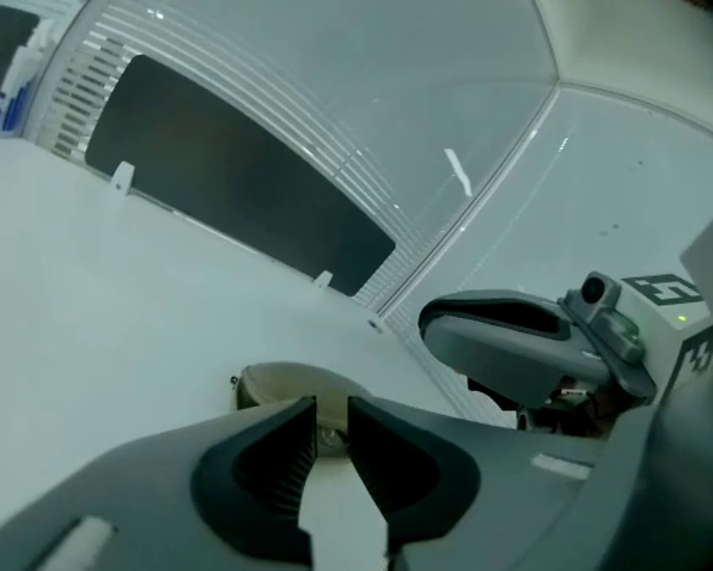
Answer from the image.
The surface at (311,481) — depth?
=> 16.1 cm
The surface at (418,149) — depth?
=> 57.7 cm
The surface at (522,276) — depth?
=> 62.4 cm
